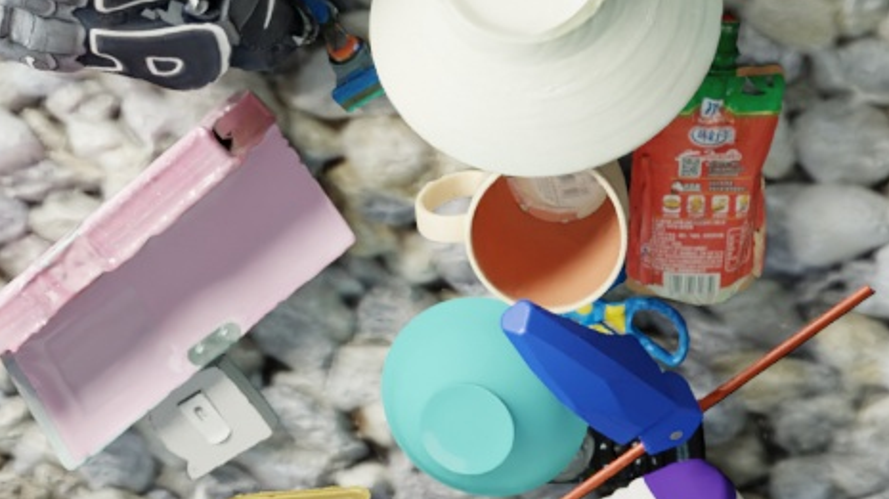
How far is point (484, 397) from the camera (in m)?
0.953
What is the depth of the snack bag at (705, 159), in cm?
92.8
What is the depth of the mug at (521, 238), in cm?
91.4
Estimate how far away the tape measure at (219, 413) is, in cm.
101.9
